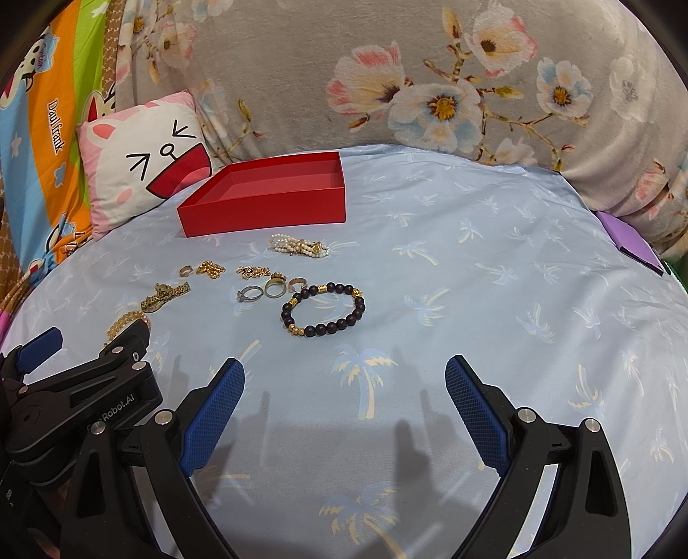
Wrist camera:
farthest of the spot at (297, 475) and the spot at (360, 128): the spot at (360, 128)
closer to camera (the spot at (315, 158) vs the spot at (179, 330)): the spot at (179, 330)
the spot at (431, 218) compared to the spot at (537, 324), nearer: the spot at (537, 324)
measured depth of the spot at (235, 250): 0.30 m
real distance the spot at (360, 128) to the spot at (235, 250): 0.45 m
